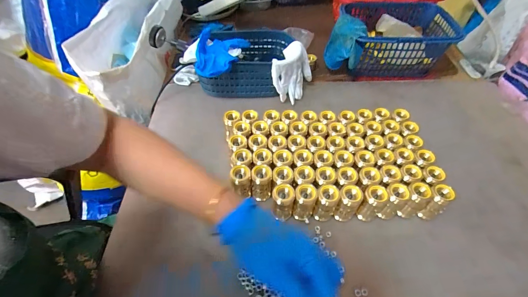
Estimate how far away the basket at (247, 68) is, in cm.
61.6
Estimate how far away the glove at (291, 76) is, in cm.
57.2
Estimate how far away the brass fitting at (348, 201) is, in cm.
39.6
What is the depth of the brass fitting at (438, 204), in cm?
39.5
